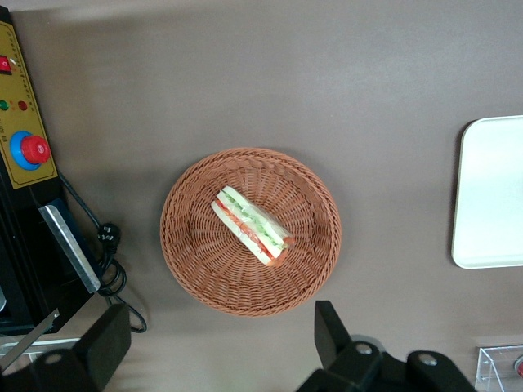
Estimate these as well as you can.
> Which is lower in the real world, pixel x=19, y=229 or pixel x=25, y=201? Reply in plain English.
It's pixel x=25, y=201.
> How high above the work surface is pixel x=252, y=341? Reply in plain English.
Its height is 0.000 meters.
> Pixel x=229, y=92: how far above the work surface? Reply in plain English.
Its height is 0.000 meters.
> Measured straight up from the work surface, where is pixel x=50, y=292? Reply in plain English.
Its height is 0.114 meters.
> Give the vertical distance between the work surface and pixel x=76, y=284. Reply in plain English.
Its height is 0.053 meters.
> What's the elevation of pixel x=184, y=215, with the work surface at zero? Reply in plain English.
Its height is 0.022 meters.
